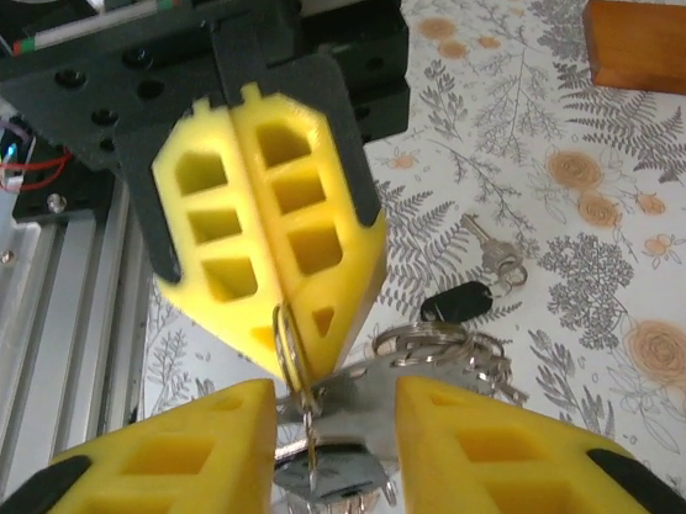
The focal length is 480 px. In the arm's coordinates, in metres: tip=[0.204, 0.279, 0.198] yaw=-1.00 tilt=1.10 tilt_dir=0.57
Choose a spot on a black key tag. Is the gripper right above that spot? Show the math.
Black key tag: at (468, 301)
Spot straight below the gripper: (337, 426)
Error right in the image ≈ 0.083 m
Error up in the image ≈ 0.114 m
Image right, in the arm's axes = (cos(yaw), sin(yaw)) = (cos(-1.00), sin(-1.00)) = (0.540, -0.841)
Image up, in the arm's axes = (-sin(yaw), cos(yaw)) = (0.841, 0.540)
Move = error right × image right + error up × image up = 0.083 × (0.540, -0.841) + 0.114 × (0.841, 0.540) = (0.141, -0.008) m
Goal = tip + move = (0.204, 0.279) + (0.141, -0.008) = (0.345, 0.271) m
Length of the move = √(0.141² + (-0.008)²) = 0.141 m
Lined up (within 0.02 m)? 0.141 ≥ 0.02, so no
